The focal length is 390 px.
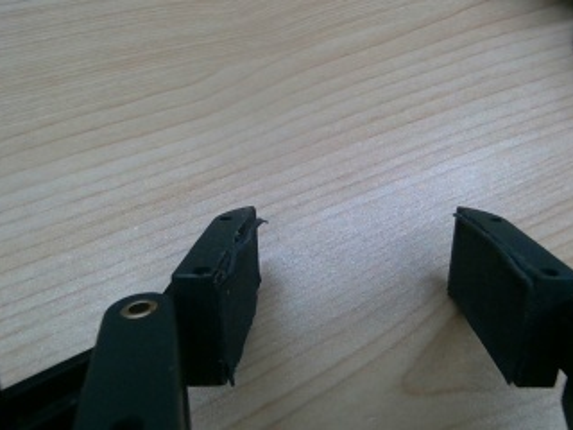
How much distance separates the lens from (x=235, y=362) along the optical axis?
75mm

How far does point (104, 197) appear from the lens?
0.428ft

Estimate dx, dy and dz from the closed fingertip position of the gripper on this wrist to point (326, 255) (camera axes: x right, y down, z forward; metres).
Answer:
(-0.007, 0.004, 0.002)

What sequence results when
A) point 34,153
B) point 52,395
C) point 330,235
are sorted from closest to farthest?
point 52,395 < point 330,235 < point 34,153

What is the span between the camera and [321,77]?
0.500 feet

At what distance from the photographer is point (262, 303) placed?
10.8 centimetres

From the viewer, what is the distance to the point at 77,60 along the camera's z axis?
0.552 feet

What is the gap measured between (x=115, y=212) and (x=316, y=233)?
0.064 m

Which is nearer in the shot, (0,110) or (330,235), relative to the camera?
(330,235)

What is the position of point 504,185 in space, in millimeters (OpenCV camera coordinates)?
(71, -10, 121)

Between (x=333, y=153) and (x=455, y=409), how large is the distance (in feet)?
0.276

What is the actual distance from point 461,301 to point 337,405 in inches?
1.58

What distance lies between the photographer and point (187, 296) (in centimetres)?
6.8

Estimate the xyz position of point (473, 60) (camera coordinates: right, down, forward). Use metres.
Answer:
(0.077, -0.063, 0.153)

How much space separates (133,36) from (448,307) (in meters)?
0.167

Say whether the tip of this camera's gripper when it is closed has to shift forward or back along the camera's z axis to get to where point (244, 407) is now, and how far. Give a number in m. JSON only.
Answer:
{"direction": "back", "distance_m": 0.017}

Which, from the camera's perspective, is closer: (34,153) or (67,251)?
(67,251)

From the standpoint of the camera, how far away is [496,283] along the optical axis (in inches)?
2.83

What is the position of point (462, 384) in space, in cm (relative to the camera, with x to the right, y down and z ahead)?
(4.4, 4.2, 9.3)

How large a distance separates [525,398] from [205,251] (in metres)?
0.084

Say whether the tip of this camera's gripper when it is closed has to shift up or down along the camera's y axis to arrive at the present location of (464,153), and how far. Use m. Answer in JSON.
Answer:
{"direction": "up", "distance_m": 0.029}

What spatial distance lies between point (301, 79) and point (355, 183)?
0.053 m

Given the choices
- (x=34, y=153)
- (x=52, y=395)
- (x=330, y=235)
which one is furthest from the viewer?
(x=34, y=153)

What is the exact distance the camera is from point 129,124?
0.482 ft

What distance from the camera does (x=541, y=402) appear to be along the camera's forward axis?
3.51 inches

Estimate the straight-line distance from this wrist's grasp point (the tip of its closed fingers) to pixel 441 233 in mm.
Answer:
29
